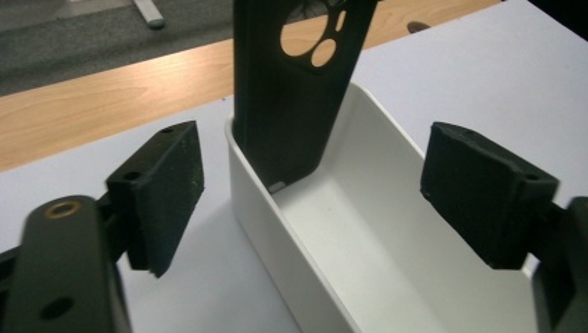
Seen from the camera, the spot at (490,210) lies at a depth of 0.081 m.
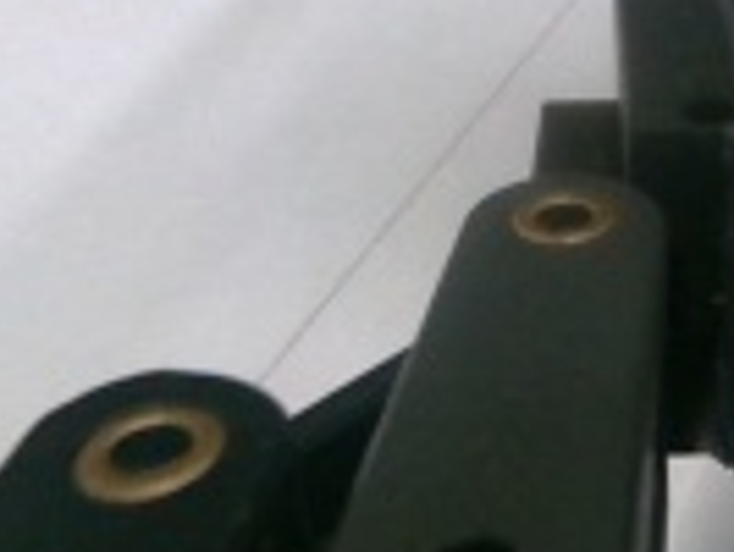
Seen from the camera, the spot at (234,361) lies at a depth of 0.272 m.
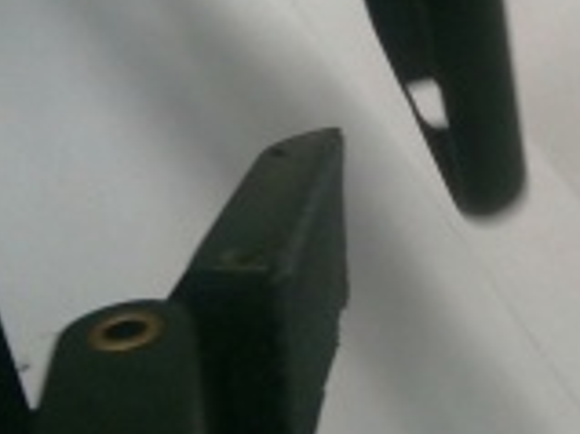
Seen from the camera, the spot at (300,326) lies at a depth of 0.082 m.
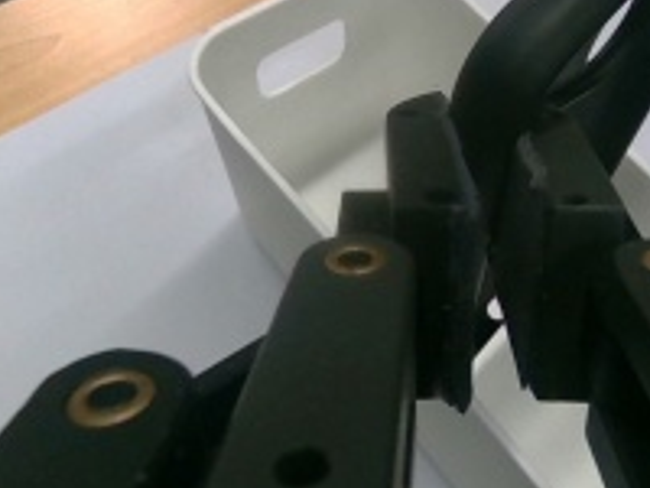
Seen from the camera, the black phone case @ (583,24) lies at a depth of 0.096 m.
